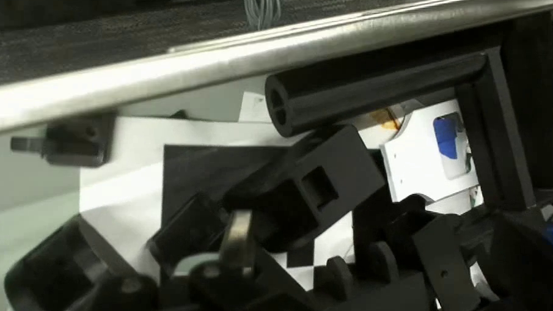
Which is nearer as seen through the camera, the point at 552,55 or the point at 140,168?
the point at 140,168

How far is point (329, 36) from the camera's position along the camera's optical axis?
0.230 m

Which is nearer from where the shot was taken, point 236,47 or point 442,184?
point 236,47

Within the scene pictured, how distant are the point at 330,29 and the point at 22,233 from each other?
0.200m

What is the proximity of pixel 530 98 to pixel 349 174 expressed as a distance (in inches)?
7.04

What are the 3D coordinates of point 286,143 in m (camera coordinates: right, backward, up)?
(0.007, -0.300, 0.008)

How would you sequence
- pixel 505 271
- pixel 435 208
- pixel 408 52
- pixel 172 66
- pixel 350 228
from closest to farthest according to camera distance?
1. pixel 505 271
2. pixel 172 66
3. pixel 408 52
4. pixel 350 228
5. pixel 435 208

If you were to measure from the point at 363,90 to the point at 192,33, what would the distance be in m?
0.761

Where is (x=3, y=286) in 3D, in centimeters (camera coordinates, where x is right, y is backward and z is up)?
(-13.7, -22.8, -6.6)

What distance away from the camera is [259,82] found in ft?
0.965

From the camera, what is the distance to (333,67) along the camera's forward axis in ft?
0.887

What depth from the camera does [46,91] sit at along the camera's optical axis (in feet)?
0.614

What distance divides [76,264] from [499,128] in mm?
283

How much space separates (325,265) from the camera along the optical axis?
1.037ft

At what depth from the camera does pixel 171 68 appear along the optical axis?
0.204 meters

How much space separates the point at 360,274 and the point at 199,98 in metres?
0.164

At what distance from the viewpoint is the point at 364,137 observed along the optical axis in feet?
1.056

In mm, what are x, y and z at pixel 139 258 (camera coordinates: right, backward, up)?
(-82, -270, -62)

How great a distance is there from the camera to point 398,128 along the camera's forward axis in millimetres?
332

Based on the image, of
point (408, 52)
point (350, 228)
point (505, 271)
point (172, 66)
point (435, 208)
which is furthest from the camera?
point (435, 208)

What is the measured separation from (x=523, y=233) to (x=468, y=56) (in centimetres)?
19.4

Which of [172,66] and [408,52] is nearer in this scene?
[172,66]

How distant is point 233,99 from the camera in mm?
287
